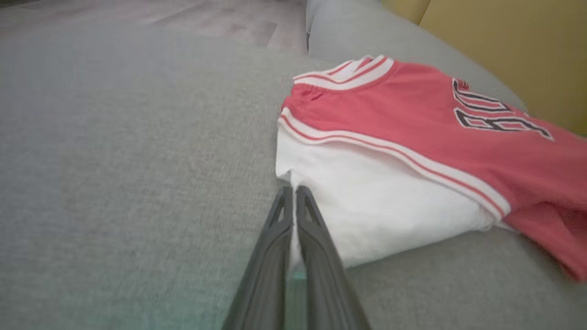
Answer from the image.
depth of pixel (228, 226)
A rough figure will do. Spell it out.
One hundred eleven millimetres.
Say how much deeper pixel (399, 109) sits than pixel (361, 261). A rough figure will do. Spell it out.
Eighty-two millimetres.
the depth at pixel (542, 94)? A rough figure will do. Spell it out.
Five hundred ninety-three millimetres.
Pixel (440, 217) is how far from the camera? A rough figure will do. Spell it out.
One hundred twenty-seven millimetres.
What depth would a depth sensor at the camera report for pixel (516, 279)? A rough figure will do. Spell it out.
One hundred twenty millimetres.
